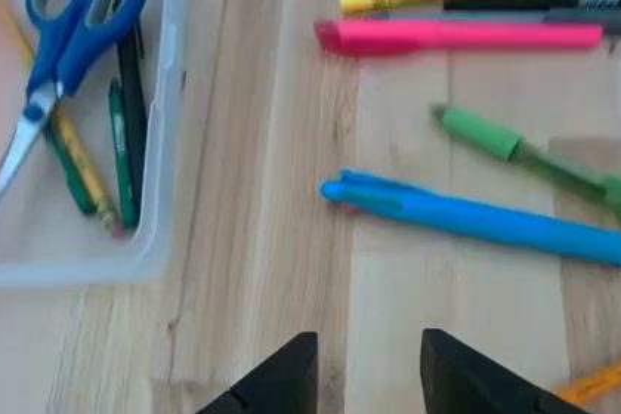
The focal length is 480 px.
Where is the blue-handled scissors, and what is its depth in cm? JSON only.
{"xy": [61, 74], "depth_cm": 24.4}
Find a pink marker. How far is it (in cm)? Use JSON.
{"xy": [459, 37], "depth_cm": 23.5}
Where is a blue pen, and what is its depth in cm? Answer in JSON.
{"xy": [488, 221], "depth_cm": 19.8}
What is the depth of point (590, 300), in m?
0.194
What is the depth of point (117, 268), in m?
0.225
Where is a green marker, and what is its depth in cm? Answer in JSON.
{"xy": [592, 184], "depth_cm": 20.2}
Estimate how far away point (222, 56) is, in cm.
25.9
